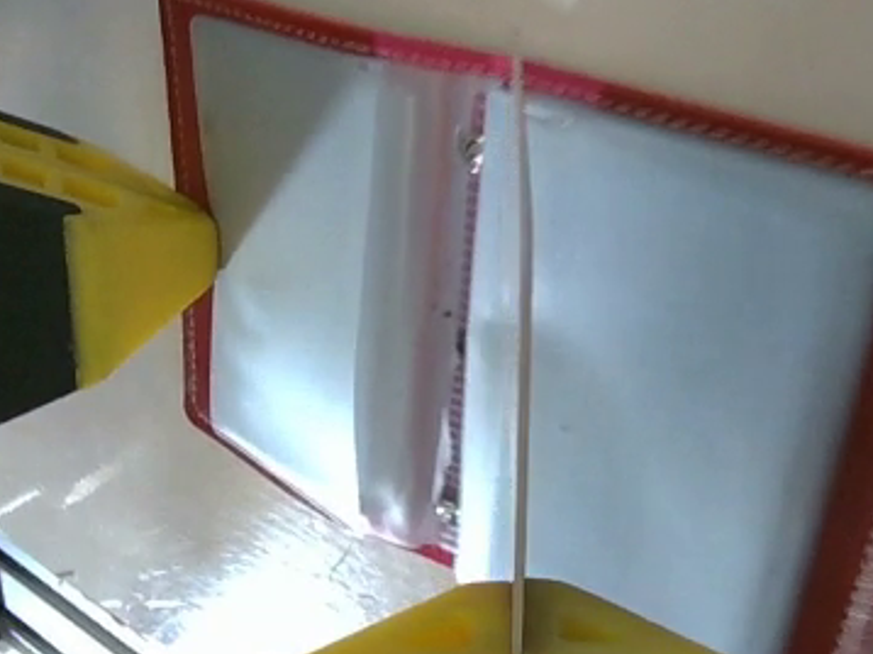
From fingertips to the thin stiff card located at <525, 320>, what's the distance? 7 centimetres
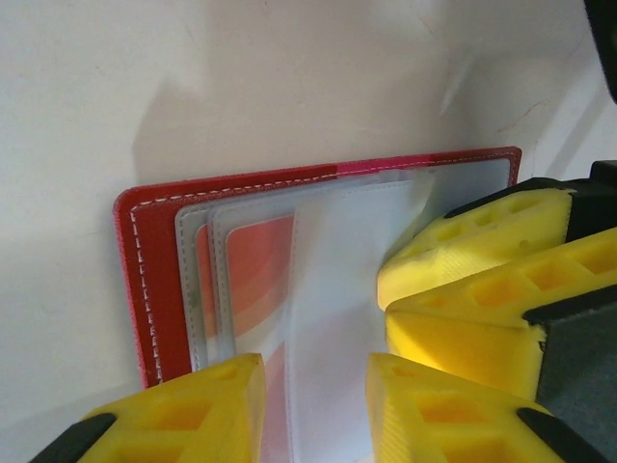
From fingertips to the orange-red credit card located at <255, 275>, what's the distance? 3 centimetres
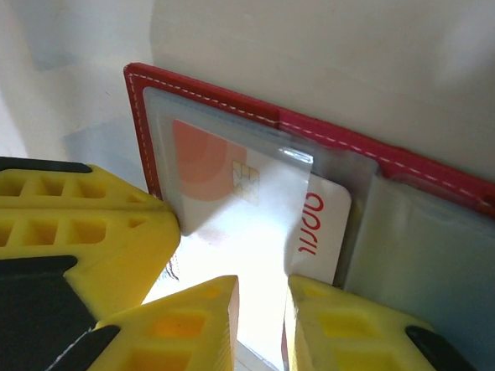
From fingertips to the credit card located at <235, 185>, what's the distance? 3 centimetres
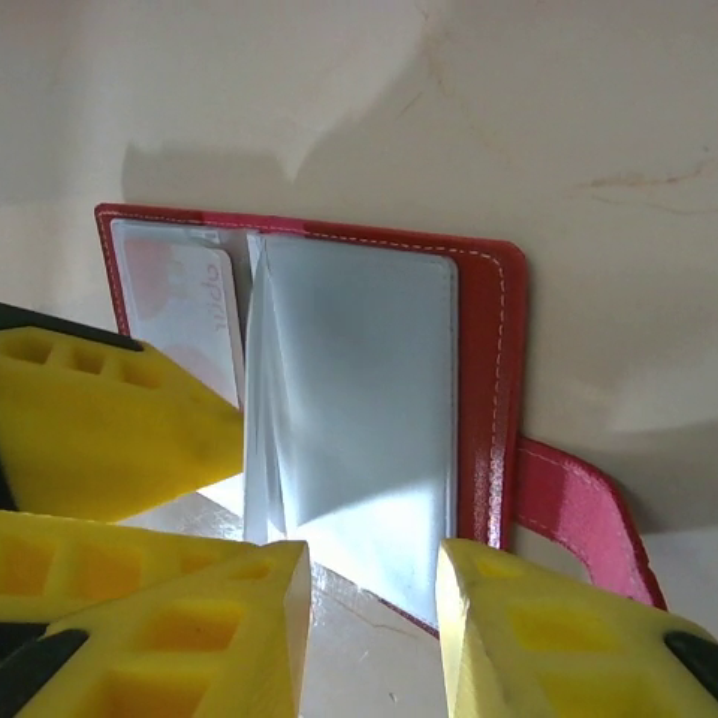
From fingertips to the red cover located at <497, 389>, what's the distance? 4 centimetres
